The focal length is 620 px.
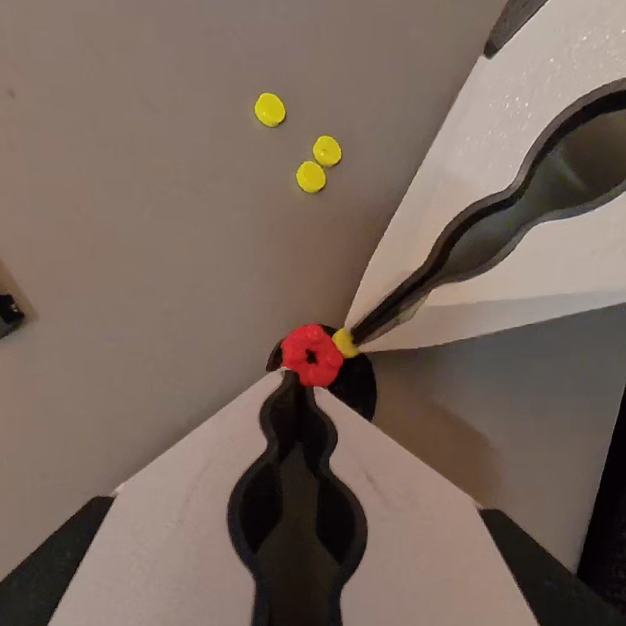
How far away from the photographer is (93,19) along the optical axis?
0.544 feet

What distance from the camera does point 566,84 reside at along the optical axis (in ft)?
0.45

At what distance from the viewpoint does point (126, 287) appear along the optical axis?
0.475 feet

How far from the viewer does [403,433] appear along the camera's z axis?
0.562 feet
